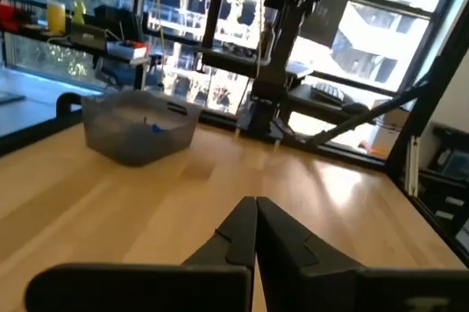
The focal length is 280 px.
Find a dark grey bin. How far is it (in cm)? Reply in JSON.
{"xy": [144, 109], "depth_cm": 64.9}
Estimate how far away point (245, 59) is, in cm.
121.4
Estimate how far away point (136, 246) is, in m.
0.323
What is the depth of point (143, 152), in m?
0.484
